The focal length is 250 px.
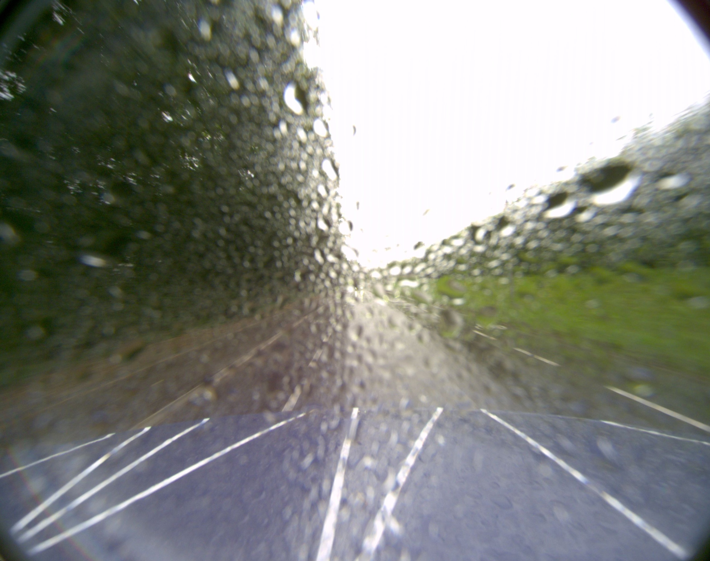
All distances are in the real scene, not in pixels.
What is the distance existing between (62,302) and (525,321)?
1042 centimetres

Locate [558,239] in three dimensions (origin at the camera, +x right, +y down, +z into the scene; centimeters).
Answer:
(800, -173, 985)

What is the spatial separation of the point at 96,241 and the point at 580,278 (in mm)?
13383

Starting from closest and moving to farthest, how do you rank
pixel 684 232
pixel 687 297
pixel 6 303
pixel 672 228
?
pixel 6 303
pixel 687 297
pixel 684 232
pixel 672 228

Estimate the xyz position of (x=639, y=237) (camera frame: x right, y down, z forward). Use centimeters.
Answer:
(821, -133, 723)

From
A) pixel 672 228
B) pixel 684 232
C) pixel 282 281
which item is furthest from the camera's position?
pixel 282 281

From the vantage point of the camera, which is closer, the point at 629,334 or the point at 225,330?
the point at 629,334

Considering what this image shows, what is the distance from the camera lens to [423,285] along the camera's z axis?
81.5 ft

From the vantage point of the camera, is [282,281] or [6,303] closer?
[6,303]

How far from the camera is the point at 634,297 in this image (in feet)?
19.6

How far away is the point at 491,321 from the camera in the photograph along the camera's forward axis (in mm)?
8883

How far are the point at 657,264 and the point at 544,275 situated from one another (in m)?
4.18

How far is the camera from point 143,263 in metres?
5.61

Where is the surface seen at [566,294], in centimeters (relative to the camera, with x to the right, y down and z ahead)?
(676, 37, 803)

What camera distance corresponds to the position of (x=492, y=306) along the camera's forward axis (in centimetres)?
1025

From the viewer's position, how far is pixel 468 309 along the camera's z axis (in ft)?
36.1

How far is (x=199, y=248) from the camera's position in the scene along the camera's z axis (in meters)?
6.64

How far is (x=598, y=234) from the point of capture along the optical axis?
8.18 metres

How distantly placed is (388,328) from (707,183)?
836cm

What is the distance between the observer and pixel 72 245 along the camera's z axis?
3.92 metres

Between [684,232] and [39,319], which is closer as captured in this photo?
[39,319]

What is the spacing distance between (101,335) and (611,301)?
11.1 m

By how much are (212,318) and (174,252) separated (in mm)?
3297
